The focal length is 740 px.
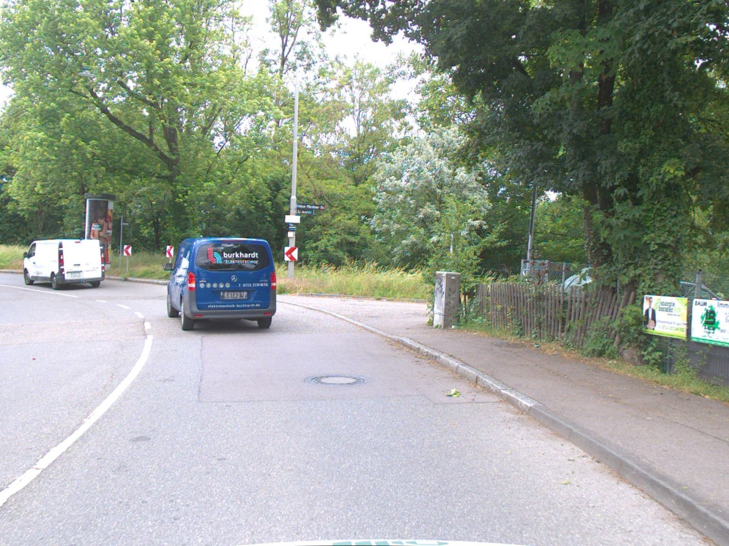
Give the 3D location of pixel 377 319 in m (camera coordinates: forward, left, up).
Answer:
(16.85, -0.29, -1.02)

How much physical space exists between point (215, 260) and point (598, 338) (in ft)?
23.6

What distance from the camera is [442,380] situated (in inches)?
353

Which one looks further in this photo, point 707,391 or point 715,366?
point 715,366

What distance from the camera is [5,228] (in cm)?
5677

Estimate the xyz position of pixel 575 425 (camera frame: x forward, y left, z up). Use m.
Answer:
(6.20, -1.76, -1.22)

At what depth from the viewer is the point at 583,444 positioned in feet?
19.4

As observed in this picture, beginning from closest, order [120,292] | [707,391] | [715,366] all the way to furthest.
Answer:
1. [707,391]
2. [715,366]
3. [120,292]

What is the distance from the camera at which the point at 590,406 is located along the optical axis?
698 centimetres

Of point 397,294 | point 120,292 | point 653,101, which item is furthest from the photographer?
point 120,292

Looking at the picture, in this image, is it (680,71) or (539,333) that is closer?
(680,71)

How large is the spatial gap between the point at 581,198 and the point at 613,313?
1674 mm

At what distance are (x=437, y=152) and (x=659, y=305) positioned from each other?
21666 mm

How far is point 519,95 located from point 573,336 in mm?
4019

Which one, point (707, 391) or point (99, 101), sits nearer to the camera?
point (707, 391)

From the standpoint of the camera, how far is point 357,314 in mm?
18451

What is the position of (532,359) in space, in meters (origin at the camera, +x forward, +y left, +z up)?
(10.00, -2.27, -1.11)

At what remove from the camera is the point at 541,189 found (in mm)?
11984

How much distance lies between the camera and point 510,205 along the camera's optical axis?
114 feet

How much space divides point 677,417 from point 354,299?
17770 millimetres

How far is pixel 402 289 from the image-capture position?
85.7 ft

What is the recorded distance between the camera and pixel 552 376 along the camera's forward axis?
28.4ft

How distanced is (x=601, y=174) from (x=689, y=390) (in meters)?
3.99
